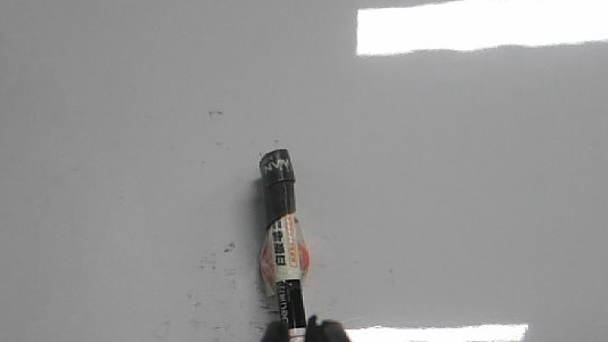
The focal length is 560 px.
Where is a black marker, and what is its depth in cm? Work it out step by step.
Pixel: (287, 253)
Endpoints: (265, 255), (304, 248)
Size in pixels = √((304 − 265)² + (255 − 248)²) = 40 px
Real size ≈ 2.3 cm
Depth = focal length × real size / size in pixels = 560 × 2.3 / 40 = 32.2 cm
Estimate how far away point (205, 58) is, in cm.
37.9
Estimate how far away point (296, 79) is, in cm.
37.7
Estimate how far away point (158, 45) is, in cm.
38.0
